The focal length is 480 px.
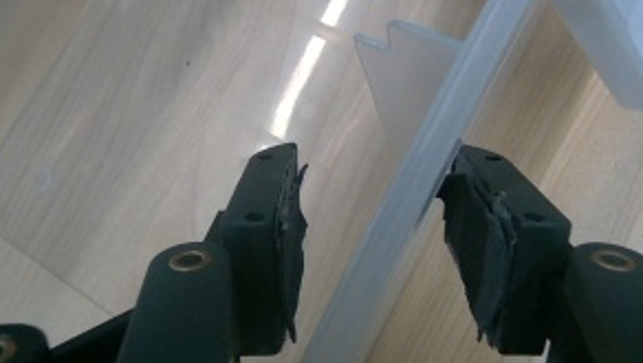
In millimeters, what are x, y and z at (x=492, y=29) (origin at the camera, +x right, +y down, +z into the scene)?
(28, -25, 79)

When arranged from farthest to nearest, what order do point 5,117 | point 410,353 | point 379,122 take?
point 5,117 > point 379,122 > point 410,353

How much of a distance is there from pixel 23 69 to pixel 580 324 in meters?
0.231

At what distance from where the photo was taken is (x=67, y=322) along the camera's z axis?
0.589ft

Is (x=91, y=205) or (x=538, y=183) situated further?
(x=91, y=205)

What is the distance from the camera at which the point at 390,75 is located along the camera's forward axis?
0.554ft

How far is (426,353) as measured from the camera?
148 millimetres

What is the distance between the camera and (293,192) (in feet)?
0.334

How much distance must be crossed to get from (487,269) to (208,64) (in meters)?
0.145

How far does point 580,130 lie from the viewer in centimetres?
15.4

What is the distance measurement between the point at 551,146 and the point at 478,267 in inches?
3.41

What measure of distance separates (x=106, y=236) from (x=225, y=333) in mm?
141

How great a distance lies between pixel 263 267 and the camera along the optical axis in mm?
80

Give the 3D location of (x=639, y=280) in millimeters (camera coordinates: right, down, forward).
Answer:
(46, 14, 67)

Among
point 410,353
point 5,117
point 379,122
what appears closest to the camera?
point 410,353

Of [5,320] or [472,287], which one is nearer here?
[472,287]

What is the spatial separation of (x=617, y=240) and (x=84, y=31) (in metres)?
0.220

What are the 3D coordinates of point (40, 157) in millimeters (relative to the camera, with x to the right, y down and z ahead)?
(-114, -10, 199)

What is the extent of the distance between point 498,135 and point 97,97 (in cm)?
15.8

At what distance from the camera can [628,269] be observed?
69 mm

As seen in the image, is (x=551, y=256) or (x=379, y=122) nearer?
(x=551, y=256)

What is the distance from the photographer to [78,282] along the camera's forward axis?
0.182 m

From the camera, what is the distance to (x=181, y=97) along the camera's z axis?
191mm
